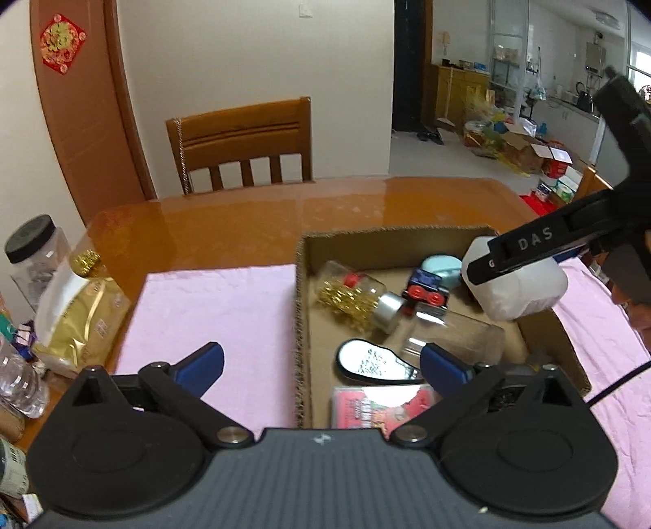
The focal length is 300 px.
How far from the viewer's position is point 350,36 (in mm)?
1463

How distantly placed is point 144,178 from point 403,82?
10.356 ft

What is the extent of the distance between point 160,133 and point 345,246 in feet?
6.76

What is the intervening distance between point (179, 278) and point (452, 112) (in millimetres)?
3827

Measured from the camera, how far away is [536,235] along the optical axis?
0.14 metres

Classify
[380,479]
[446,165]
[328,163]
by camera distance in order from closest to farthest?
1. [380,479]
2. [328,163]
3. [446,165]

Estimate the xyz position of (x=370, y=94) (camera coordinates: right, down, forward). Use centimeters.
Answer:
(31.8, -119.6, 175.3)

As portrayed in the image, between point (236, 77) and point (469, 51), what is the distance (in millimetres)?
3166

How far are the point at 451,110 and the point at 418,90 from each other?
1.681ft

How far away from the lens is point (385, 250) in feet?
1.19

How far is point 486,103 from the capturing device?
2900 mm

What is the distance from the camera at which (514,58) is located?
256.1cm

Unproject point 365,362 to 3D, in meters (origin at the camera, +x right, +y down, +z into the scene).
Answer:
(0.039, 0.080, 0.265)

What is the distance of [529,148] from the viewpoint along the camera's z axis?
232.2 cm

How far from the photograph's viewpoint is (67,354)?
0.24 m

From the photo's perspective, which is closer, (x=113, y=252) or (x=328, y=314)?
(x=328, y=314)

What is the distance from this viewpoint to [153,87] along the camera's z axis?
151.2 centimetres

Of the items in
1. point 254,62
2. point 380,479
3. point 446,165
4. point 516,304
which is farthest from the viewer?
point 446,165

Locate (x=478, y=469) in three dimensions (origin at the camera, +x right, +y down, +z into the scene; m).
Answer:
(0.030, 0.038, 0.044)

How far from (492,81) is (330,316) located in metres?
4.34

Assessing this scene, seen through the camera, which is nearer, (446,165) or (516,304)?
(516,304)

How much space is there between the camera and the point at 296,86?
168.3 cm

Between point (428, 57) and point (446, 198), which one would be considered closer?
point (446, 198)
